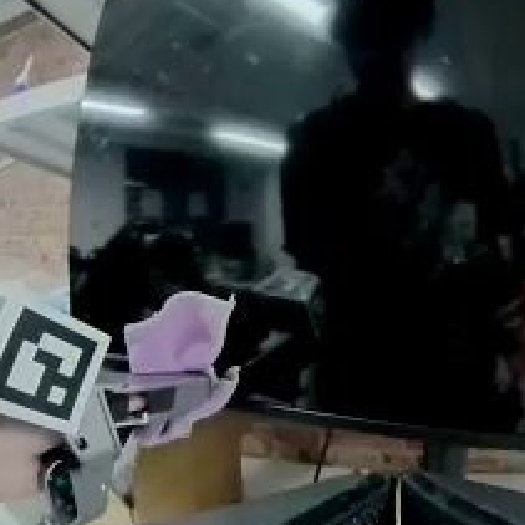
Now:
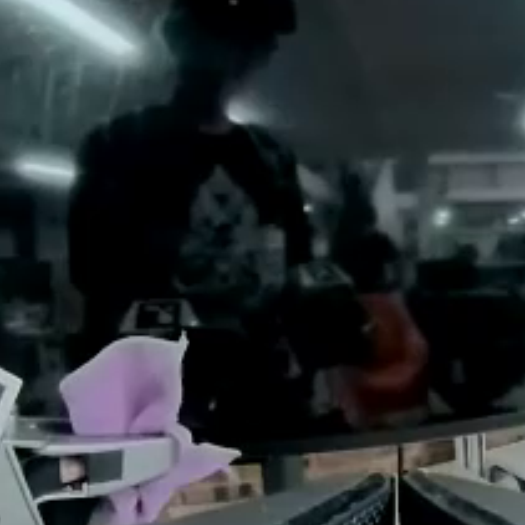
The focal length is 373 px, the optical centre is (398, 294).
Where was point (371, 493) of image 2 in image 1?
on the gripper
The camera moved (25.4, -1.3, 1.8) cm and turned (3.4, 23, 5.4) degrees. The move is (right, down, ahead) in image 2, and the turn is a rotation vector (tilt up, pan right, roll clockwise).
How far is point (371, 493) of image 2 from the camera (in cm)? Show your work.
Match in image 1: it moves with the camera, so can't triangulate
Estimated depth ≈ 9.5 cm
